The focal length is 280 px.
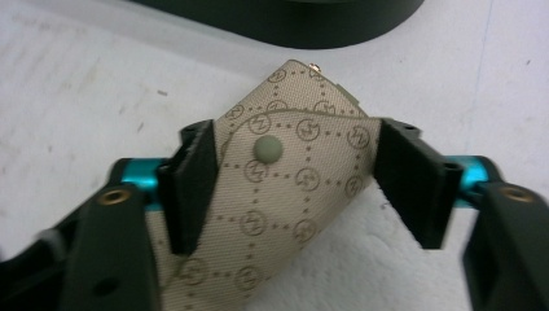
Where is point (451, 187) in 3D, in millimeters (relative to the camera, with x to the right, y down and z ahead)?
(43, 8, 69)

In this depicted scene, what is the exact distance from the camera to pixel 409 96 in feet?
0.453

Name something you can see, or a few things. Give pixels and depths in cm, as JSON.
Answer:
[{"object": "beige patterned fabric pouch", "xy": [285, 195], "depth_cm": 9.3}]

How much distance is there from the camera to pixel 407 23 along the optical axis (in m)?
0.154

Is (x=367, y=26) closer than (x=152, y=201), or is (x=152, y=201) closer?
(x=152, y=201)

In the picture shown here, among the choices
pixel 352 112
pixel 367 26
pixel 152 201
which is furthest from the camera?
pixel 367 26

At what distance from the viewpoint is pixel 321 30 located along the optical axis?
0.139 m

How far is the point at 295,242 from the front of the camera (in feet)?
0.305

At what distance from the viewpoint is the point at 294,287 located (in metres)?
0.111

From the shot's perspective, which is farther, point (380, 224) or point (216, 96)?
point (216, 96)

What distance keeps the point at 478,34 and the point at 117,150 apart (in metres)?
0.196

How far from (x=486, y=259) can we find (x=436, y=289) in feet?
0.193

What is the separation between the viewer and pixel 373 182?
12.4 centimetres

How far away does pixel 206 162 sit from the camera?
0.089 m

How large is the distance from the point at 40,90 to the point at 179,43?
7.7 cm

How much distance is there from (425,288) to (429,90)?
91 millimetres

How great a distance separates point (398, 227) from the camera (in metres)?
0.117

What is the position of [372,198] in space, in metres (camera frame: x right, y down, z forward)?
(0.043, 0.019, 0.122)
